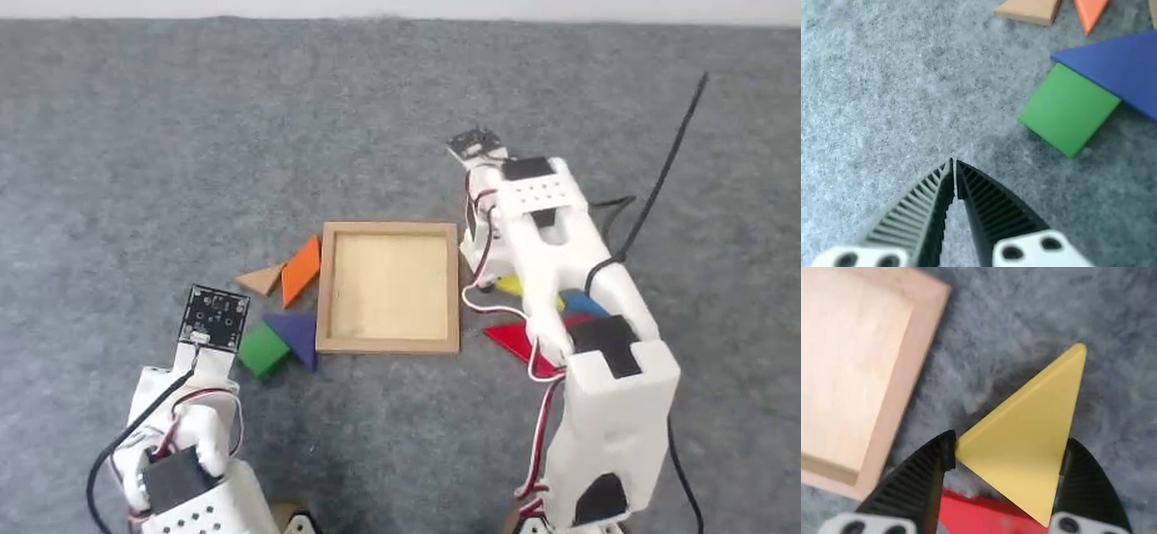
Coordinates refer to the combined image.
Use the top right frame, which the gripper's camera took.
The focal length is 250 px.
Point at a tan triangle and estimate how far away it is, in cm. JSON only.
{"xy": [1029, 10], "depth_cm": 13.9}
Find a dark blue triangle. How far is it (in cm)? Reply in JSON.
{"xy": [1118, 66], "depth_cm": 11.9}
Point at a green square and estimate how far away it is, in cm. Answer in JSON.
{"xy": [1068, 108], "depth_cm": 12.5}
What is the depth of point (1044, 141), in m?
0.14
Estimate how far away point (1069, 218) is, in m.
0.13
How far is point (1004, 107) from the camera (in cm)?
14.7
